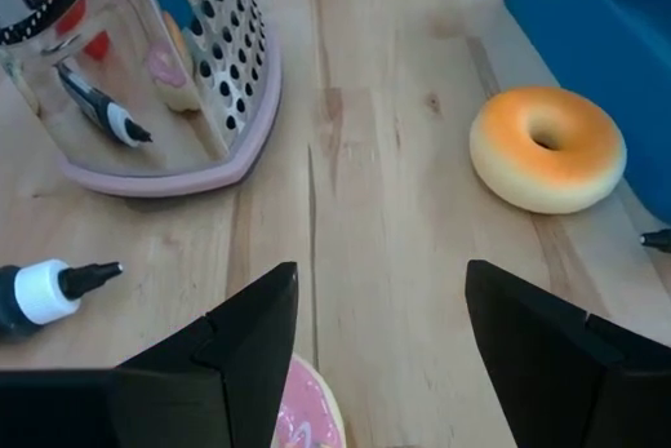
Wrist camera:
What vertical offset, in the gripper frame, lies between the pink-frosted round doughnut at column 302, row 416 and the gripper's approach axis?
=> down: 7.2 centimetres
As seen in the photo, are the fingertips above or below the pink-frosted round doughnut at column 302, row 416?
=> above
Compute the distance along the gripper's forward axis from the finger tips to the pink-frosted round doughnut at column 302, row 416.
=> approx. 2.5 centimetres
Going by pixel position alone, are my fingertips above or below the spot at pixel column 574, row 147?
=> below
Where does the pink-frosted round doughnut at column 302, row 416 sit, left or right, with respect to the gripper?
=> left
